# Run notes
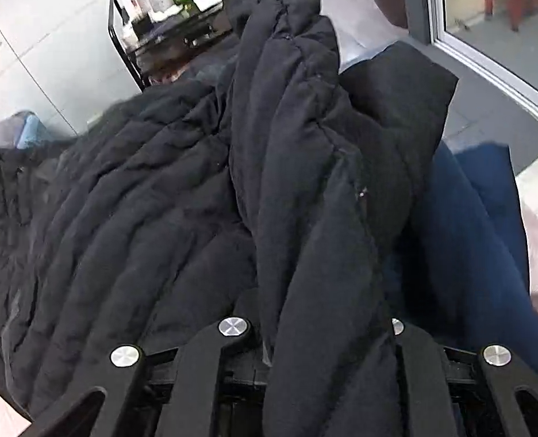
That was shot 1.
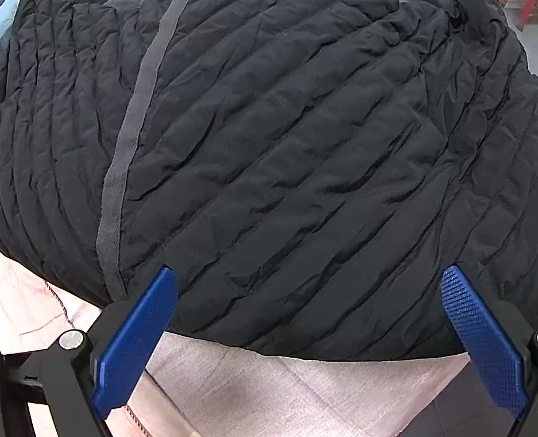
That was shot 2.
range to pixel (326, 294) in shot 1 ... 0.073 metres
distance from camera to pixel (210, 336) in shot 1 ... 0.082 metres
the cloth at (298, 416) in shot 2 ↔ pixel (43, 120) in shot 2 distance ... 0.349 metres
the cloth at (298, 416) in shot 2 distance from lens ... 0.323 metres
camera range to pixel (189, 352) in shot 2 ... 0.359 metres
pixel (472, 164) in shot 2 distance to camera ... 0.185 metres
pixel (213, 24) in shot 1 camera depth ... 0.677 metres
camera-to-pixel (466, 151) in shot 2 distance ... 0.189 metres
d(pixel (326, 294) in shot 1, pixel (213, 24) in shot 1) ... 0.753 metres
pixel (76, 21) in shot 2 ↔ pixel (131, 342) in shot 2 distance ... 0.301 metres
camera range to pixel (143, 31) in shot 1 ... 0.664 metres
